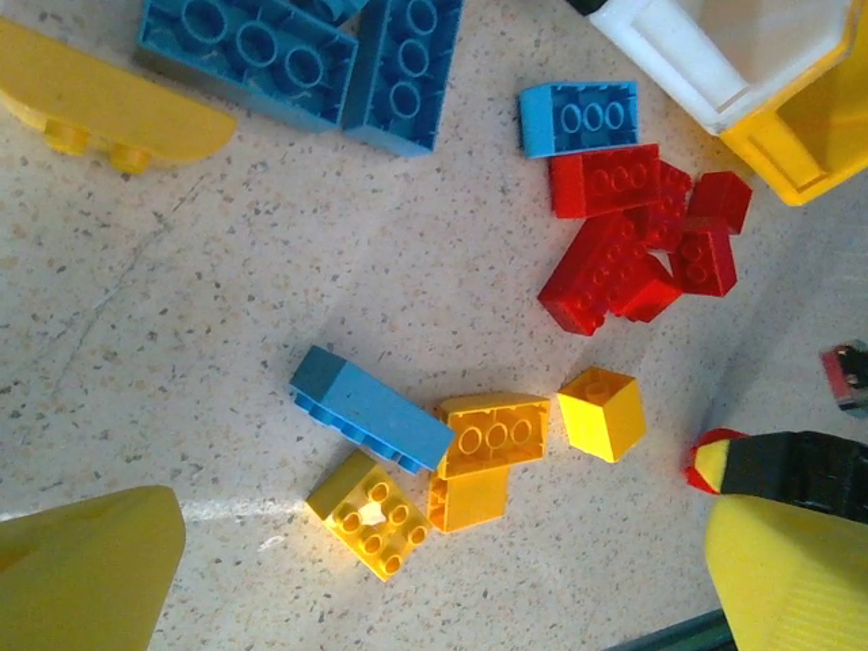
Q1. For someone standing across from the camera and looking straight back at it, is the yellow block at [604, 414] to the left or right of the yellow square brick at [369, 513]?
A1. left

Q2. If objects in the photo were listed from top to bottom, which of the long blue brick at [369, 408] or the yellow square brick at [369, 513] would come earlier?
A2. the long blue brick

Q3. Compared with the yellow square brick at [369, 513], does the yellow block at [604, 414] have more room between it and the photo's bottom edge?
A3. yes

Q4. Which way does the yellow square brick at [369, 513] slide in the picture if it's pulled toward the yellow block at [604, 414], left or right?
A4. right

